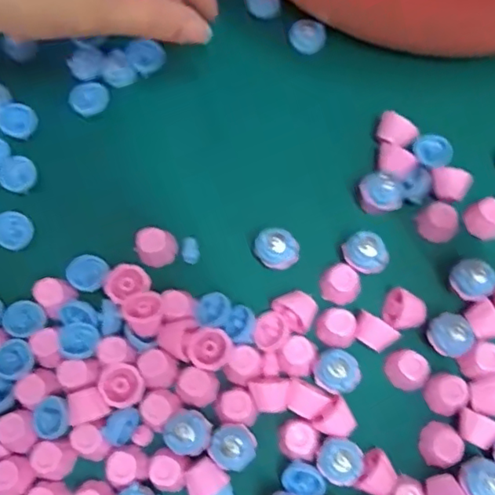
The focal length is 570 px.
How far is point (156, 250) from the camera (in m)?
0.29
